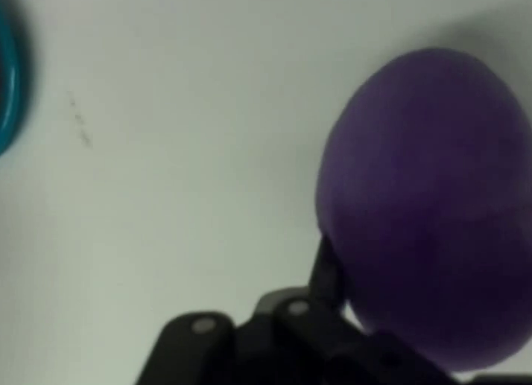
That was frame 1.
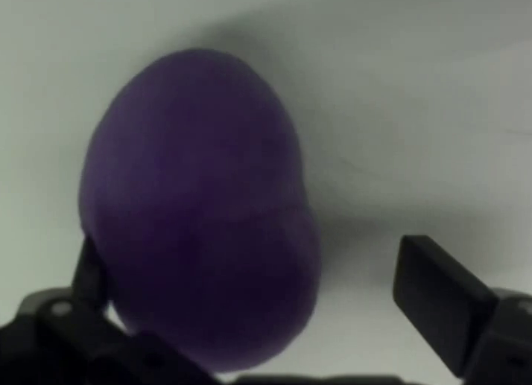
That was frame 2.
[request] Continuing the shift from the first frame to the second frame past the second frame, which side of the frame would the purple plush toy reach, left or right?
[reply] left
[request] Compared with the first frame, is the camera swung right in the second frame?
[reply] yes
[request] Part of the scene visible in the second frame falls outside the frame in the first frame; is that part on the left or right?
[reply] right
